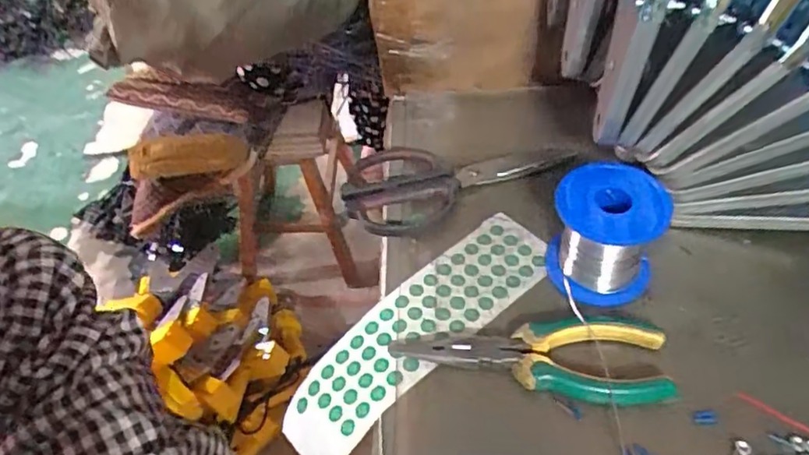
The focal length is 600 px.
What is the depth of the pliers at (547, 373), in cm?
34.9
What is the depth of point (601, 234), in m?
0.345
